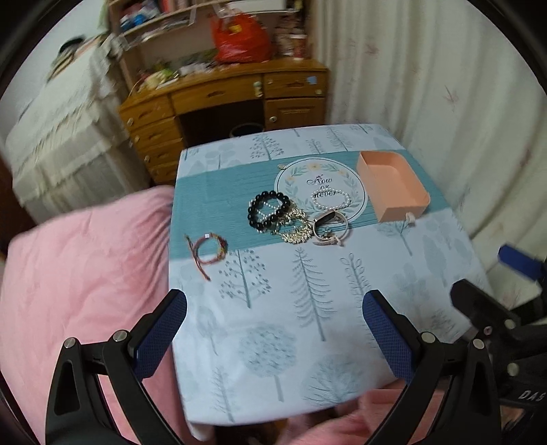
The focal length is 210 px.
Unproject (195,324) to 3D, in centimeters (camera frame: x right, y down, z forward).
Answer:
(-12.7, 15.0, 30.5)

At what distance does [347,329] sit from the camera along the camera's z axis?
287 mm

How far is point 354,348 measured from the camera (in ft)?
0.89

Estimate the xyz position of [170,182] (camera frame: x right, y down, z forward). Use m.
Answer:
(-0.719, -0.352, 1.332)

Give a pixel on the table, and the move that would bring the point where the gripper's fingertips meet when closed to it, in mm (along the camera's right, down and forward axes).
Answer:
(308,325), offset (54, 108, 167)

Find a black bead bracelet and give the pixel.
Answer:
[270,210]

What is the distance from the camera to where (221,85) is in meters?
0.85

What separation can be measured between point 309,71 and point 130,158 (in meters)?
1.19

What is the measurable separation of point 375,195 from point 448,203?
25.0 centimetres

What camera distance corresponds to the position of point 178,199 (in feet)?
1.48

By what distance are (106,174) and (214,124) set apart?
840 millimetres

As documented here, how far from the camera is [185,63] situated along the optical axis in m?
1.03

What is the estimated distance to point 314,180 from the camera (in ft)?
1.49

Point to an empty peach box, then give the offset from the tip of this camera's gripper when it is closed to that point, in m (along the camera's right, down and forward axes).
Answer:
[393,183], offset (0.292, -0.152, 0.309)

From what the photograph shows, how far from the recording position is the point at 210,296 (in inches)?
12.97

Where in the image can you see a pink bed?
[85, 274]

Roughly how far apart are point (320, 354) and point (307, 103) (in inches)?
45.40

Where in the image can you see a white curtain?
[444, 86]

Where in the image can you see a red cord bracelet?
(211, 247)

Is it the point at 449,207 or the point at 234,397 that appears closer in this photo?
the point at 234,397

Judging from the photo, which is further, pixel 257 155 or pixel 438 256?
pixel 257 155

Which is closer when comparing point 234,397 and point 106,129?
point 234,397

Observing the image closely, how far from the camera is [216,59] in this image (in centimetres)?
92.6
